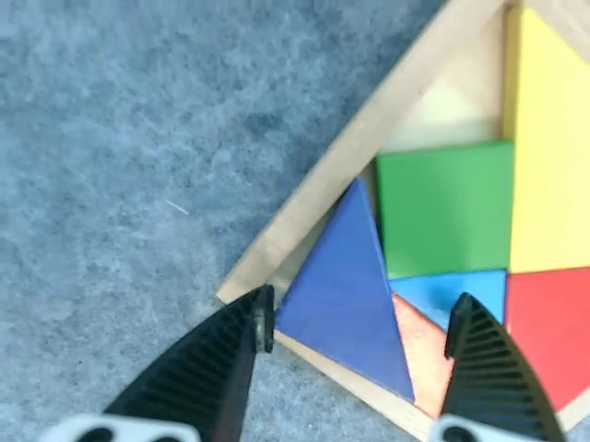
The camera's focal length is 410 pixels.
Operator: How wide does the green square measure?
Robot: 3.5 cm
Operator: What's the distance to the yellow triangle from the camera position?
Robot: 10.7 cm
